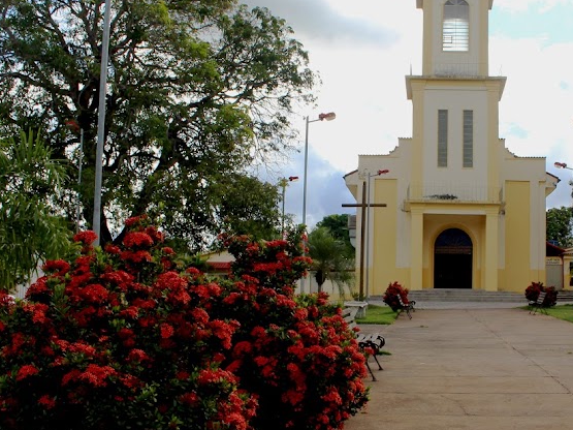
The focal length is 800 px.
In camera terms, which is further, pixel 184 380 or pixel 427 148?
pixel 427 148

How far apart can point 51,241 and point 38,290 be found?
6.55 m

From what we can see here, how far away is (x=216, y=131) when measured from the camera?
23.5 metres

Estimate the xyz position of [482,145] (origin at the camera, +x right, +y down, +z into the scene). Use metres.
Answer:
(10.08, -3.60, 40.29)

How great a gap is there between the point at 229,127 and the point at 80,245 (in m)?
18.3

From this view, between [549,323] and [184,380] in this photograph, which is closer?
[184,380]

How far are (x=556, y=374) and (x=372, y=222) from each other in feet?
99.0

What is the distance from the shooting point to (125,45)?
23783mm

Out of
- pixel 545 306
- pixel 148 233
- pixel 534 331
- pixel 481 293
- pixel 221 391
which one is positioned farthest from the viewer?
pixel 481 293

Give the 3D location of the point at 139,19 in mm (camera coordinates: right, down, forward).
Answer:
(-4013, -5431, 23030)

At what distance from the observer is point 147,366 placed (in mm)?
4000

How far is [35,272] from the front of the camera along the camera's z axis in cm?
1104

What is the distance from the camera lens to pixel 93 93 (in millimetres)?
24547

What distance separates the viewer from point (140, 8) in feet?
74.3

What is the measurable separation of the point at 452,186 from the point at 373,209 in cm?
438

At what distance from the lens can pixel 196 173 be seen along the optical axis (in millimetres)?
23434

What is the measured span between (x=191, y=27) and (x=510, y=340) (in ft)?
45.1

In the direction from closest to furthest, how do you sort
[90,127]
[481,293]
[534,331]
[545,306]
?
[534,331]
[90,127]
[545,306]
[481,293]

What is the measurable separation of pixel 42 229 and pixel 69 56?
1348cm

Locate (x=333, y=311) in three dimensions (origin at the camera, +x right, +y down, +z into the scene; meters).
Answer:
(0.32, 0.64, 5.28)

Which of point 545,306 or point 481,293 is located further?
point 481,293

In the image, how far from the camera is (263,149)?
26078 millimetres

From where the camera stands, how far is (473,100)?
40.5 meters
